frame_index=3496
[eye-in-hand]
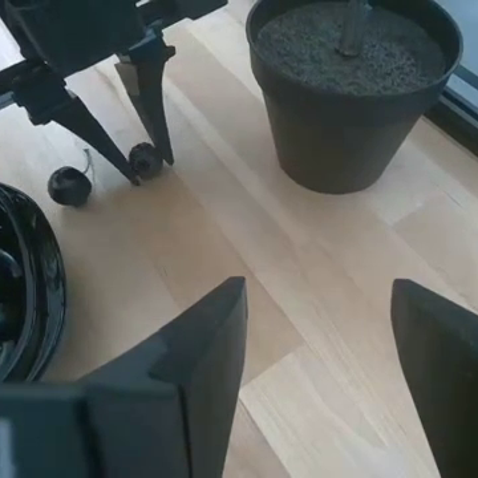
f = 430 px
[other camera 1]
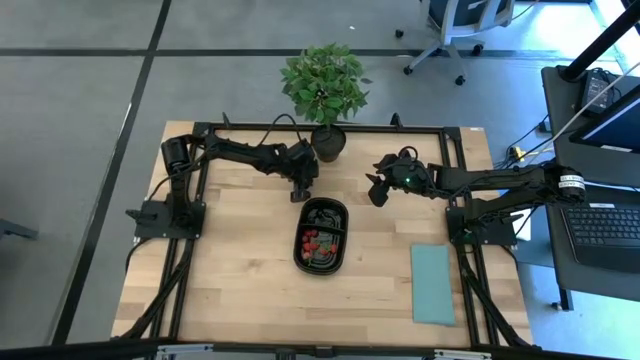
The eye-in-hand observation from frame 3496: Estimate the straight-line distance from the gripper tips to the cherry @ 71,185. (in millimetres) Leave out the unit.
234

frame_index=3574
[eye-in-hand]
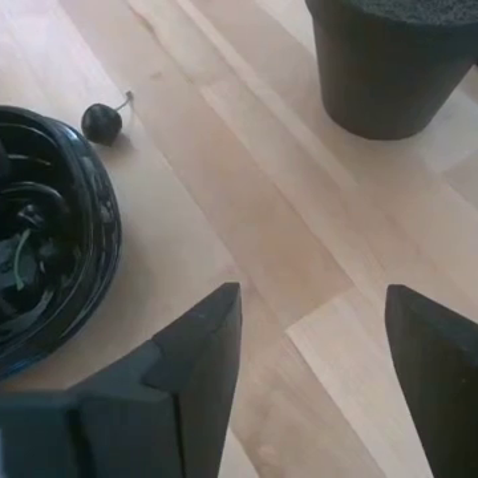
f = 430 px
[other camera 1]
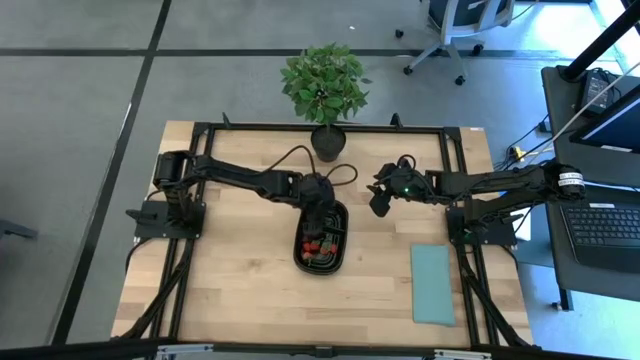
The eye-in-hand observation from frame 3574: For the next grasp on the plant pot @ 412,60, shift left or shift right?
right

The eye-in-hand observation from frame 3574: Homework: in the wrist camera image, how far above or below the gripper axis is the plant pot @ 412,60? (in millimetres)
up: 64

